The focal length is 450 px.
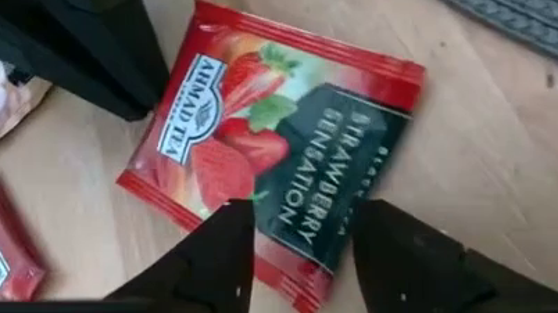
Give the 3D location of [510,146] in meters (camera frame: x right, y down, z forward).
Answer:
(0.049, -0.002, 0.097)

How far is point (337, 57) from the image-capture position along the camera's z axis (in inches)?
4.59

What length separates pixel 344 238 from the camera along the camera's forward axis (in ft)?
0.363

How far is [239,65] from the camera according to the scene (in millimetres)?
131

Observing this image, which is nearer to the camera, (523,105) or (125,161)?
(523,105)

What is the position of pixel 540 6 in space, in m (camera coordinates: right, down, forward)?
(0.056, -0.032, 0.097)

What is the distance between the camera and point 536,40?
0.313 ft

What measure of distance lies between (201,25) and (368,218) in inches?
3.24

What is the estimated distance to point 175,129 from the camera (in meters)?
0.139

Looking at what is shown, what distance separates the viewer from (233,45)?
0.133 m

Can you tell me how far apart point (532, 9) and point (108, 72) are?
0.113 meters

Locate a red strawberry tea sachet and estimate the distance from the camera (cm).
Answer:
(272, 144), 12.2 cm

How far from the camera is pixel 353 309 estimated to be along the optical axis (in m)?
0.108

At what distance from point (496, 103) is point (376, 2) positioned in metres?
0.039

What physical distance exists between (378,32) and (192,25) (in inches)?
2.40

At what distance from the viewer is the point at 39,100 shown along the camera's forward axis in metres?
0.173

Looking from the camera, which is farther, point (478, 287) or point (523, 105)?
point (523, 105)
